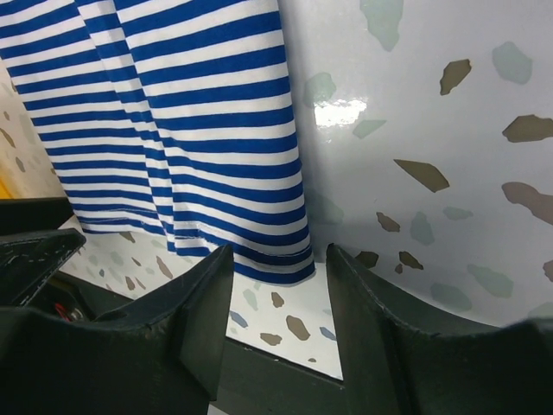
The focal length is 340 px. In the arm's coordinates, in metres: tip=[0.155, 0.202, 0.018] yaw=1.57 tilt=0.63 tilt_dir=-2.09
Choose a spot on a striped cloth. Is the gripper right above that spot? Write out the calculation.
Striped cloth: pixel (158, 103)
Spot straight below the gripper: (280, 253)
Error right in the image ≈ -0.059 m
Error up in the image ≈ 0.058 m
Image right, in the arm's axes = (cos(yaw), sin(yaw)) = (cos(1.57), sin(1.57)) = (0.001, 1.000)
Image up, in the arm's axes = (-sin(yaw), cos(yaw)) = (-1.000, 0.001)
Move = error right × image right + error up × image up = -0.059 × (0.001, 1.000) + 0.058 × (-1.000, 0.001) = (-0.058, -0.059) m
New position = tip + move = (0.155, 0.202) + (-0.058, -0.059) = (0.097, 0.143) m
Length of the move = √((-0.058)² + (-0.059)²) = 0.083 m
Lined up (within 0.02 m)? 0.083 ≥ 0.02, so no
